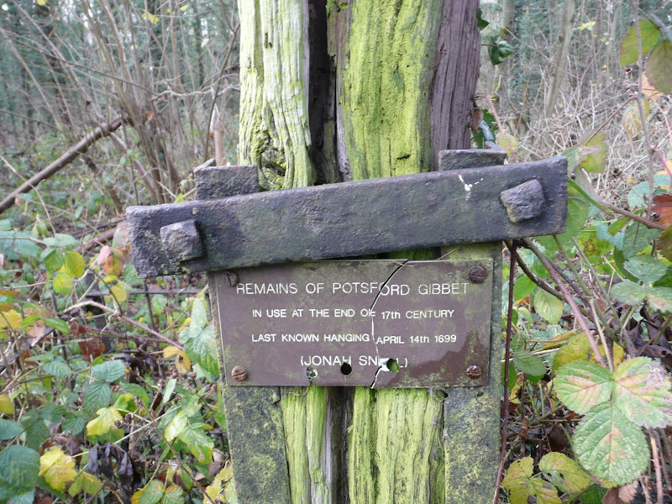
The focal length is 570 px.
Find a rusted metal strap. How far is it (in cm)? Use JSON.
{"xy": [352, 217], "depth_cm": 48.8}
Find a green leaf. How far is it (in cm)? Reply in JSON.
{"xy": [611, 446], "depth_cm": 46.8}
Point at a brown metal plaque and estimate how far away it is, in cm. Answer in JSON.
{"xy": [357, 322], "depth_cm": 53.6}
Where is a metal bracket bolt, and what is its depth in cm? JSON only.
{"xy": [524, 201], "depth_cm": 47.1}
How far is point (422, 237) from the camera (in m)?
0.489
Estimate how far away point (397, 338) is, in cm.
53.5
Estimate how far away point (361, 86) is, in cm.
51.3
